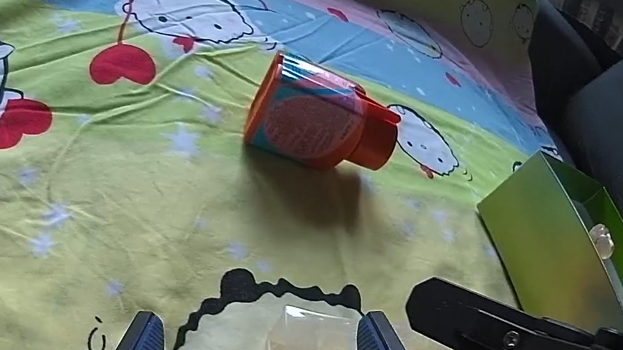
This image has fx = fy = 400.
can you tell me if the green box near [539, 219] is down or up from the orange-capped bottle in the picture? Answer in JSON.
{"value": "down"}
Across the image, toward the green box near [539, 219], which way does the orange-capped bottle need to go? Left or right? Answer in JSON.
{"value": "right"}
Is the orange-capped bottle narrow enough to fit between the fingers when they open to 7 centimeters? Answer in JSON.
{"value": true}
